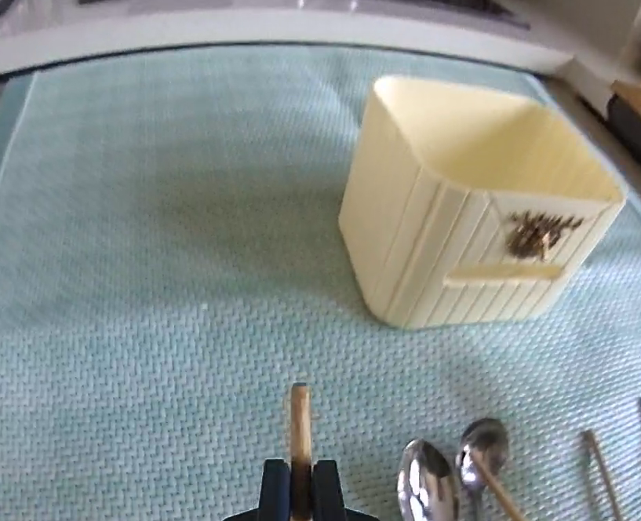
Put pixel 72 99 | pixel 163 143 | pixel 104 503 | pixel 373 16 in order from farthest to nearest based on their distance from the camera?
pixel 373 16 → pixel 72 99 → pixel 163 143 → pixel 104 503

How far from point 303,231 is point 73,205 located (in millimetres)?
193

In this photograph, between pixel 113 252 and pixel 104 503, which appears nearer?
pixel 104 503

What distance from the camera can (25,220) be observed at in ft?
1.15

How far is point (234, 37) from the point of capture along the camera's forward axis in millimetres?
588

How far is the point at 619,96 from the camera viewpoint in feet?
2.08

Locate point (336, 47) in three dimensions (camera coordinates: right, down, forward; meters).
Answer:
(0.024, -0.298, 0.631)

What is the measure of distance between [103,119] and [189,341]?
0.29 m

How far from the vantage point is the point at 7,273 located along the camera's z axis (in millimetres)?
312

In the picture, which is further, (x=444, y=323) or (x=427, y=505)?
(x=444, y=323)

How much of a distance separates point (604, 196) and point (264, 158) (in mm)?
288

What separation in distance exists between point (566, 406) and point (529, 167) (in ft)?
0.60

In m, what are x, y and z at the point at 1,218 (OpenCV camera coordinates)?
(-0.268, -0.048, 0.350)

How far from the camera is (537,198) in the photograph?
9.89 inches

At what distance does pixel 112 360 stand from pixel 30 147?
0.28 metres

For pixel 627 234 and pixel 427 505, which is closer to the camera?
pixel 427 505

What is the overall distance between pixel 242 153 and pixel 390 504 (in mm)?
326

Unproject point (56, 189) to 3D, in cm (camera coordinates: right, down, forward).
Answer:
(-22.8, -7.1, 38.0)

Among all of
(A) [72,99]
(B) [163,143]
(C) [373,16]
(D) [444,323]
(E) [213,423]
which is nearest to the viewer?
(E) [213,423]

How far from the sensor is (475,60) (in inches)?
27.52

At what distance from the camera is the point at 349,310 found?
33.6 centimetres

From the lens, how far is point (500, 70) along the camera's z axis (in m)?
0.71

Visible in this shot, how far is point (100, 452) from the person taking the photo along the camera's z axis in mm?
239
